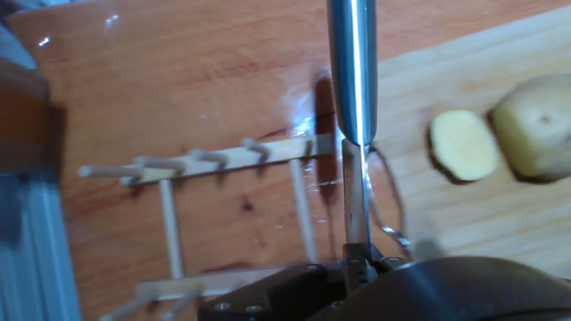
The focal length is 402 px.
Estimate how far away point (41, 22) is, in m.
0.435
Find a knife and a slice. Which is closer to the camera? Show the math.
Knife: pixel (354, 80), depth ≈ 18.5 cm
Slice: pixel (462, 145), depth ≈ 35.9 cm
Comparison: 18.5 < 35.9
Answer: knife
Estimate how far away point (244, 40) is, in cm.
41.7
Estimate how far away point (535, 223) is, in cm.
36.7
